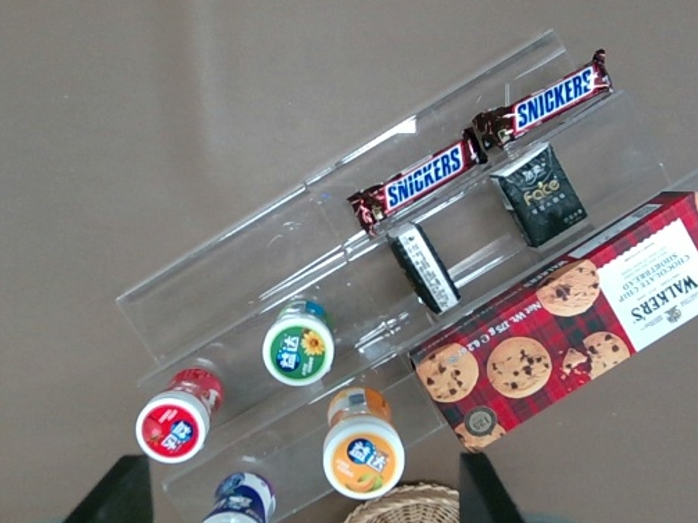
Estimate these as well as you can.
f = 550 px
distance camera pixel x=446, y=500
59 centimeters
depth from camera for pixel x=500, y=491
12 centimeters
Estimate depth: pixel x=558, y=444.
60 centimeters
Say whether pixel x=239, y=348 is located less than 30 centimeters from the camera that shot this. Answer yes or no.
no
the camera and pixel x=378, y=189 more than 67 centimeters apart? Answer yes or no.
no
